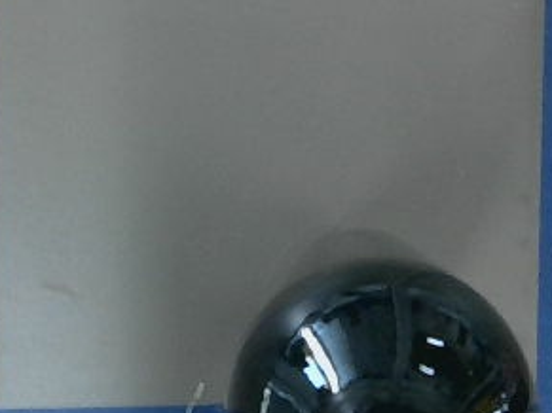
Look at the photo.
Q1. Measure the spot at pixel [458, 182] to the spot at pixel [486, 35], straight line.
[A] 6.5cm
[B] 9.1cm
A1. [A] 6.5cm

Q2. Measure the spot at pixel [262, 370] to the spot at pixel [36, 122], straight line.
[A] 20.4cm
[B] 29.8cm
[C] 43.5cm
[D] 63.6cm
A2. [A] 20.4cm

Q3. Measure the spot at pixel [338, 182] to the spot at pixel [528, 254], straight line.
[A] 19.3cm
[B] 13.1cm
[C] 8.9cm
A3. [C] 8.9cm

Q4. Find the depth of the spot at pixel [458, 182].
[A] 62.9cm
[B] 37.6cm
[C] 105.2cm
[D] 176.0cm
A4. [B] 37.6cm

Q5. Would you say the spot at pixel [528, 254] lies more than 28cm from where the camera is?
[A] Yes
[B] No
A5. [A] Yes

